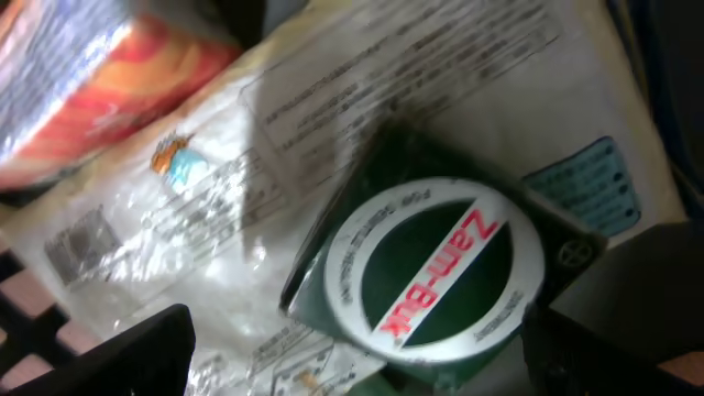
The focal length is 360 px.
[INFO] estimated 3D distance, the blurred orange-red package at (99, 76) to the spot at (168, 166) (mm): 29
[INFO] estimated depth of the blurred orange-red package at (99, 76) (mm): 82
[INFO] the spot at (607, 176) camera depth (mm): 101
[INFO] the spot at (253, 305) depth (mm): 113
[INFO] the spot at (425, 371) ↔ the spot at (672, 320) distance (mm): 122
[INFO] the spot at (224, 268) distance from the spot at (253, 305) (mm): 15
